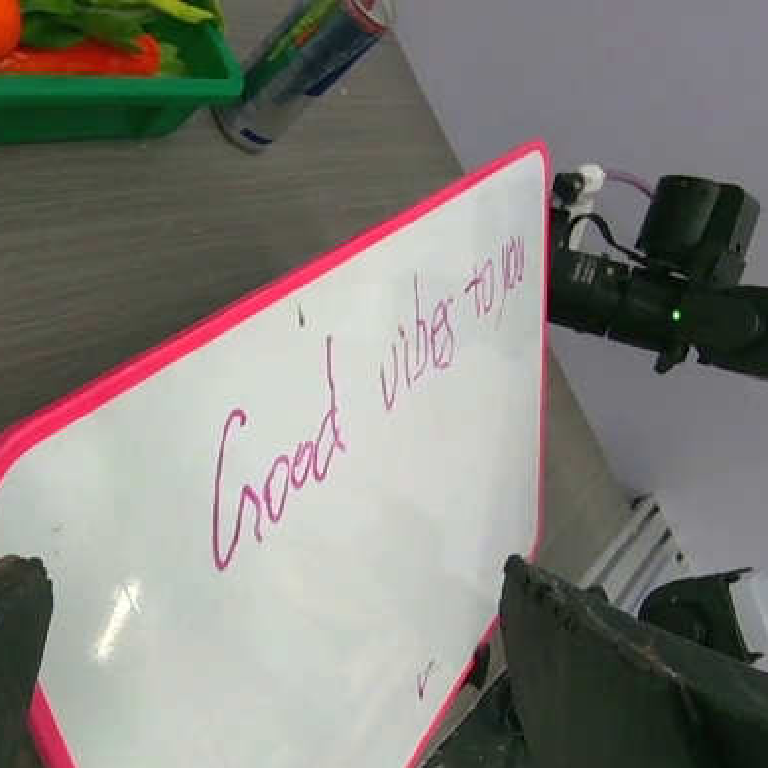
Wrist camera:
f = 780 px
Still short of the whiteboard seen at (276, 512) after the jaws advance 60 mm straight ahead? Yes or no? Yes.
